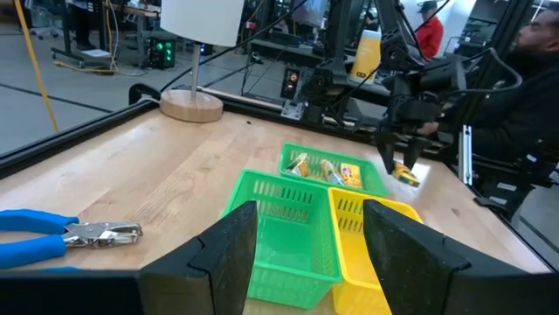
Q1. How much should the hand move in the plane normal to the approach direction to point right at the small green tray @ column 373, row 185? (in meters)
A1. right 0.123 / down 0.119

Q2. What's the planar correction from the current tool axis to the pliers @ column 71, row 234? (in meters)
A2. left 0.207 / down 0.098

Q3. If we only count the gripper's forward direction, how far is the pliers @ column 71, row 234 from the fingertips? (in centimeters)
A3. 12.5

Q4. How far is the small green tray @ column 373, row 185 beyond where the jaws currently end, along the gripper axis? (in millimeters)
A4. 281

